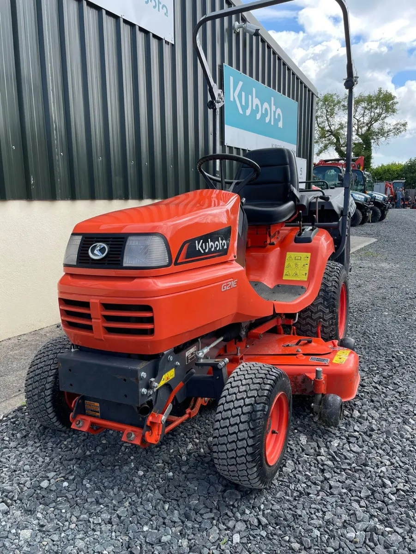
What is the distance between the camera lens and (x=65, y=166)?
170 inches

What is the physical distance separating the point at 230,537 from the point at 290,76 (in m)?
10.0

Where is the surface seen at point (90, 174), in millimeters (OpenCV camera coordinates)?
(-1244, -1081, 4613)

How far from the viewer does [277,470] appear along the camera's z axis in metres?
2.10

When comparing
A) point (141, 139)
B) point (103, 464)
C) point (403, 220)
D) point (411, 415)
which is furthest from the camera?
point (403, 220)

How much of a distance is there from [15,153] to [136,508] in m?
3.17

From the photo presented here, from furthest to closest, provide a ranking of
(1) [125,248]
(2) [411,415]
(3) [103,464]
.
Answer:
1. (2) [411,415]
2. (3) [103,464]
3. (1) [125,248]

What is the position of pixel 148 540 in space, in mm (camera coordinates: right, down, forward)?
(-238, 1060, 1757)

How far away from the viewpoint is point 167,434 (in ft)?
8.21

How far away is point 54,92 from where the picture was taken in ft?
13.6

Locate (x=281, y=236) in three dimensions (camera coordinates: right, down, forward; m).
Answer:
(0.59, -0.33, 3.53)

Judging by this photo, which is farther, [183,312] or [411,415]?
[411,415]

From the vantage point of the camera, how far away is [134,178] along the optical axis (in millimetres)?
5223

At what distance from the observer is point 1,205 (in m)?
3.79

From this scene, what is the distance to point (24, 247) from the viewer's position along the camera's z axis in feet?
13.4

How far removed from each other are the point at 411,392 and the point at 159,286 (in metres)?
2.11

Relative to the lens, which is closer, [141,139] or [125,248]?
[125,248]

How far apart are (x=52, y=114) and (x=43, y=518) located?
351cm

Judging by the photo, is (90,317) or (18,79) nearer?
(90,317)

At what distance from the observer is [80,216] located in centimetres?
457

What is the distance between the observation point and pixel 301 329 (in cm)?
334

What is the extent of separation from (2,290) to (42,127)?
5.10ft

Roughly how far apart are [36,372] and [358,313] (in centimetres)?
372
